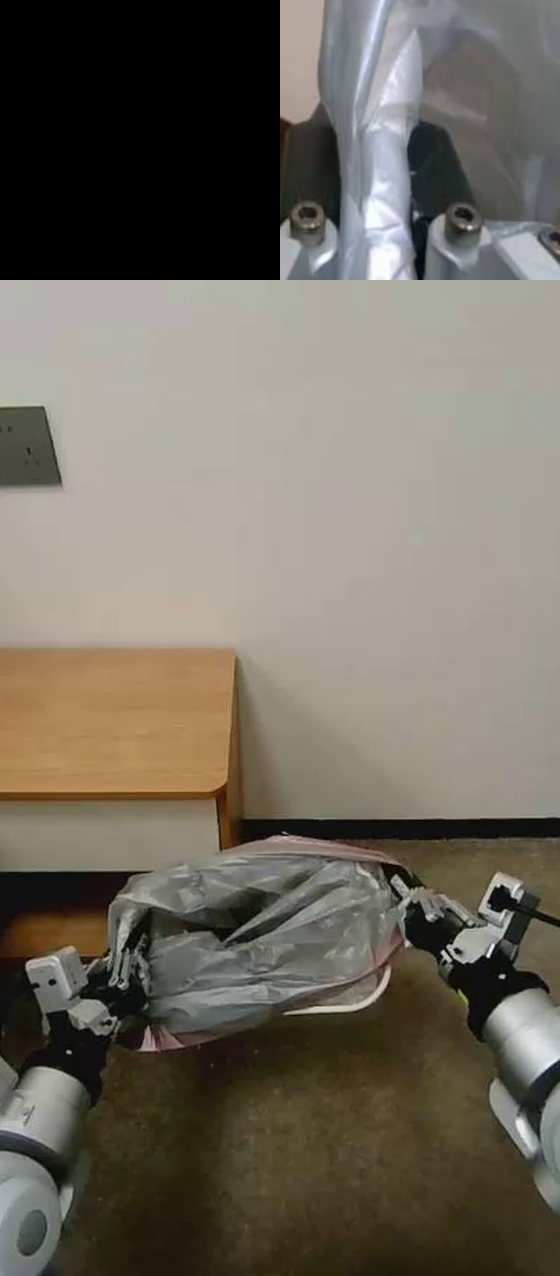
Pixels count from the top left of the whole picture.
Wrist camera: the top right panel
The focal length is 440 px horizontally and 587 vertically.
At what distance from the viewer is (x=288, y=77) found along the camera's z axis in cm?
27.5

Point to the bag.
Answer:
(373, 213)

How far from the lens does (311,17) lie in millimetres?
260

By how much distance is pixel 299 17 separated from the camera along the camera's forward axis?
0.26 m

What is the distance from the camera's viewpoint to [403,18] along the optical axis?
13.8 cm

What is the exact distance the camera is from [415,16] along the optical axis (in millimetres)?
145
